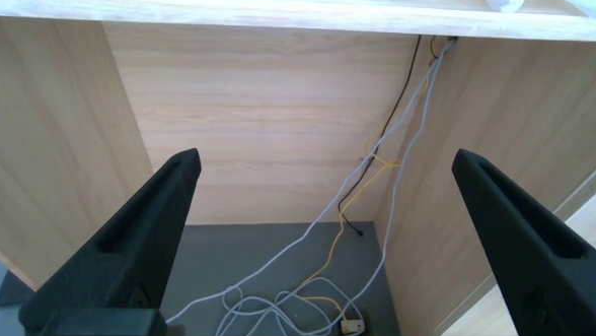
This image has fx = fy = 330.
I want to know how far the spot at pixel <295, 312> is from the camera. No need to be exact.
roughly 1010 mm
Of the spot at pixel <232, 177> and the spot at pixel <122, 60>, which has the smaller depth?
the spot at pixel <122, 60>
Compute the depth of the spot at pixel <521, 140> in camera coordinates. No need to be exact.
roughly 545 mm
